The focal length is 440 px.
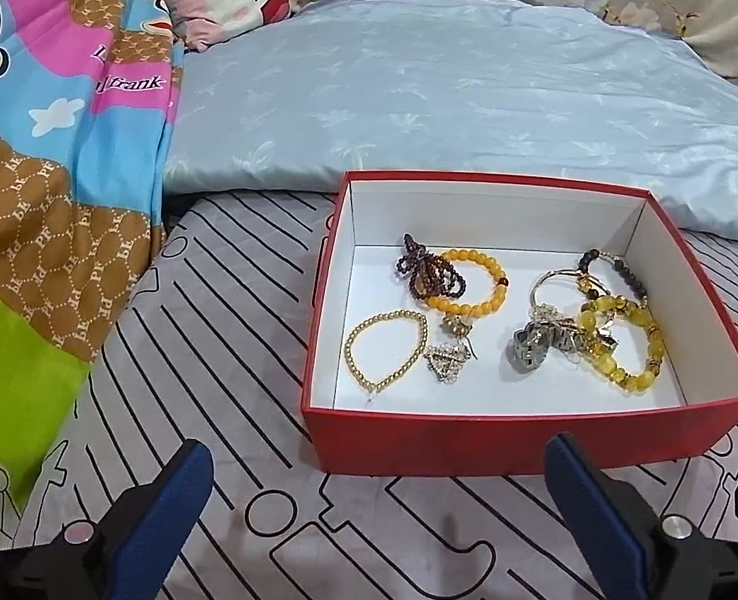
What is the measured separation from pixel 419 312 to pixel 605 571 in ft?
0.723

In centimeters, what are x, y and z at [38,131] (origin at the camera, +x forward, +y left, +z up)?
(31.2, 32.2, 16.7)

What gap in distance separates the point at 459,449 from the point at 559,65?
2.182 ft

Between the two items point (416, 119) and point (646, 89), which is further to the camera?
point (646, 89)

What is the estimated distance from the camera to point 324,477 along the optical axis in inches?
8.21

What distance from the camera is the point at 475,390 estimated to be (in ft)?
0.790

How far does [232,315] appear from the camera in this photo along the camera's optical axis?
28.5cm

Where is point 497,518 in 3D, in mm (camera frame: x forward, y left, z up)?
(188, -63, -107)

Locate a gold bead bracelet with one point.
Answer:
(386,349)

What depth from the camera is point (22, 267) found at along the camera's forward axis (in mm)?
286

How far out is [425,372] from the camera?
25.0cm

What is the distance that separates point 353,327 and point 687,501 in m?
0.233

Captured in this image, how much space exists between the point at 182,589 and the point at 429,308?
0.223 metres

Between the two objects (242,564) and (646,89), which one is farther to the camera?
(646,89)

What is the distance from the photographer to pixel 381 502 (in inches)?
7.82

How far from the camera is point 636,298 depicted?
284 mm

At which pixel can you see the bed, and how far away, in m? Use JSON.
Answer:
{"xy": [375, 599], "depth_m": 0.165}

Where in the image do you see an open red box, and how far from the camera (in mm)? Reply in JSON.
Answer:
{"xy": [531, 432], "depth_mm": 164}

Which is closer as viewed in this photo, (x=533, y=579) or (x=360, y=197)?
(x=533, y=579)

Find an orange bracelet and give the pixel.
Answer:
(471, 284)

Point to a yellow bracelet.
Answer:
(627, 344)

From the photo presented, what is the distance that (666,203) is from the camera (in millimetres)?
322
